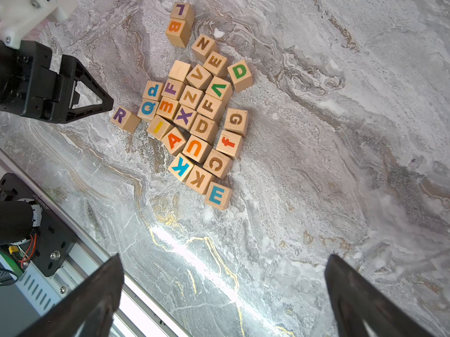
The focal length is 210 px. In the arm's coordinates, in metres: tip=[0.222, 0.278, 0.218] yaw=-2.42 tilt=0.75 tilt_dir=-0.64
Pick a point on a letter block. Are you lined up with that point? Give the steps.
Letter block: pixel (219, 193)
Going straight down, the gripper lands at: (249, 229)
Offset right in the picture ≈ -0.036 m
Offset up in the picture ≈ 0.045 m
Picture right, in the arm's axes = (cos(yaw), sin(yaw)) = (cos(-2.42), sin(-2.42)) = (-0.751, -0.661)
Picture up, in the arm's axes = (-sin(yaw), cos(yaw)) = (0.661, -0.751)
Move = offset right * picture right + offset up * picture up = -0.036 * (-0.751, -0.661) + 0.045 * (0.661, -0.751) = (0.057, -0.010) m
New position = tip + move = (0.222, 0.278) + (0.057, -0.010) = (0.279, 0.268) m
Distance to move = sqrt(0.057^2 + (-0.010)^2) = 0.058 m
Lined up (within 0.02 m)? 0.058 >= 0.02, so no
